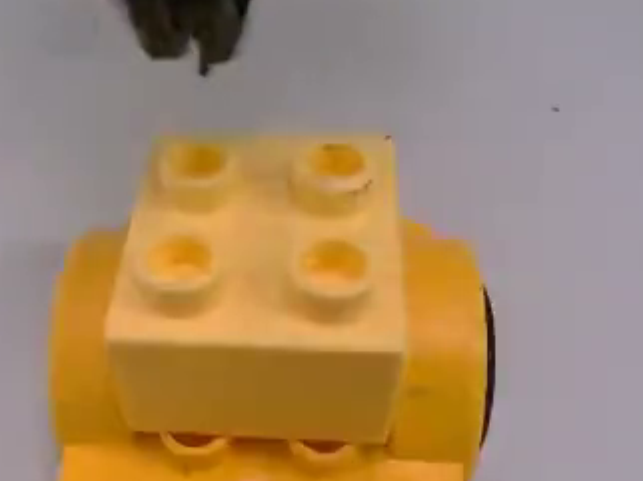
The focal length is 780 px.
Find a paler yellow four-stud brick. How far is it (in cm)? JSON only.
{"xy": [258, 326], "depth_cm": 8.5}
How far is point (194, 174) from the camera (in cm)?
9.9
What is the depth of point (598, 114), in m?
0.165
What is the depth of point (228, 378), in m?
0.087
